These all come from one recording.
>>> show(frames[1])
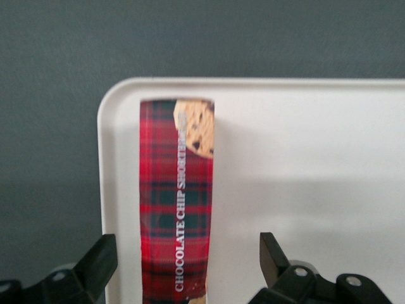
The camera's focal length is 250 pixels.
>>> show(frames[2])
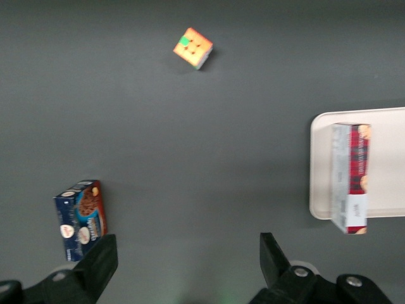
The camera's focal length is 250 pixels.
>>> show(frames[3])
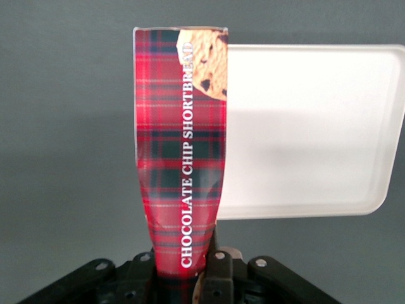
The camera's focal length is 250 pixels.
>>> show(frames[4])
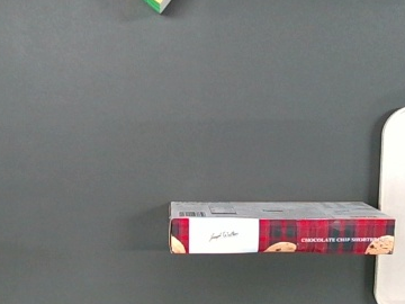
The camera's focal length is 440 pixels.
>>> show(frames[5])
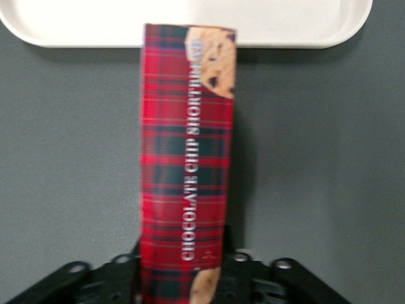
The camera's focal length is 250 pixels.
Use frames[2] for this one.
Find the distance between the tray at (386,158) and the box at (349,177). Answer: 15.8 centimeters
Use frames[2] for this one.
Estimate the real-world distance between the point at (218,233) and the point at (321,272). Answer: 29.2 centimeters
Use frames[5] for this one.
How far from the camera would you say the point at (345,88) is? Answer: 18.4 centimeters
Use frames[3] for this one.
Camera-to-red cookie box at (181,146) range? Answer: 10.4 centimeters
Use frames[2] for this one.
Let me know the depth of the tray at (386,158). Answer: 56.9 centimeters
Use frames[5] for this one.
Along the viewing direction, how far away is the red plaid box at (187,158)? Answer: 10.3 centimeters
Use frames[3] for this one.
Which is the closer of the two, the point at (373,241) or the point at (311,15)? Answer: the point at (311,15)
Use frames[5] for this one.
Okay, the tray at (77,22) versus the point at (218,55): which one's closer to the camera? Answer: the point at (218,55)
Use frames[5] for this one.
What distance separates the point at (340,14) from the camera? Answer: 18.0 centimeters
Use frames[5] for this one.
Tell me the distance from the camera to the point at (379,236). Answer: 18.9 centimeters
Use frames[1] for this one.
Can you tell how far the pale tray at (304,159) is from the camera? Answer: 21.1 centimeters
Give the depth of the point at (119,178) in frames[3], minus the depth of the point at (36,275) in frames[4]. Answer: -14.2 centimeters
